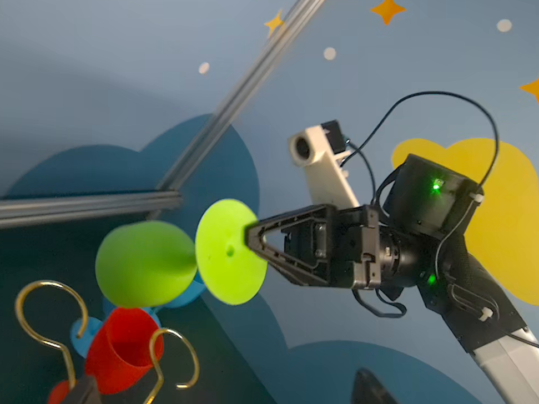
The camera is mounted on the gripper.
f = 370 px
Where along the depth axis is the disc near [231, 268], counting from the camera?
29.1 centimetres.
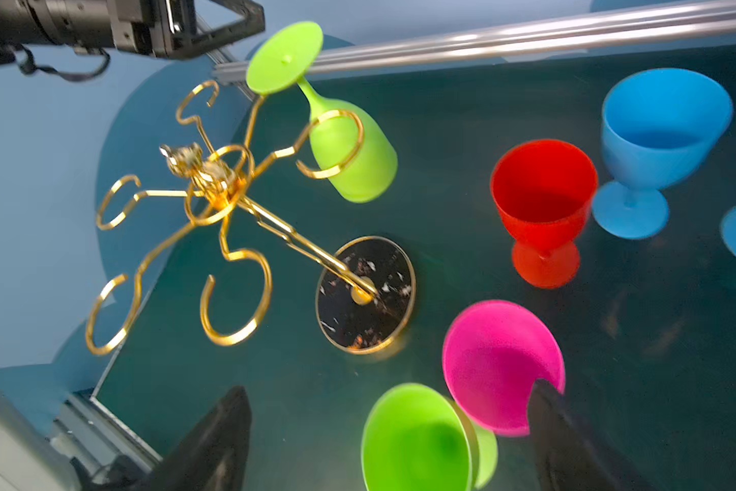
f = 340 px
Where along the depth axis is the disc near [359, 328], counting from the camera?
46.3 centimetres.
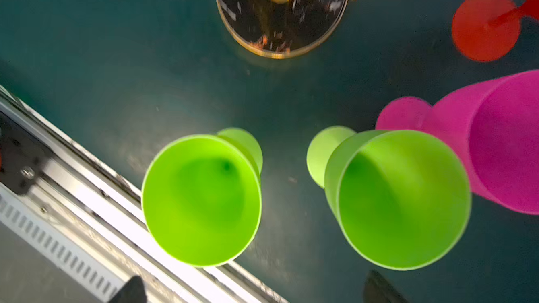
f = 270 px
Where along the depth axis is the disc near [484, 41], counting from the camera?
31.7 centimetres.
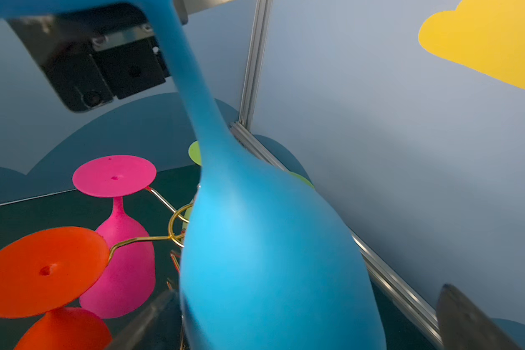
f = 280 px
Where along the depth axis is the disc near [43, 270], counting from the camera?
21.0 centimetres.
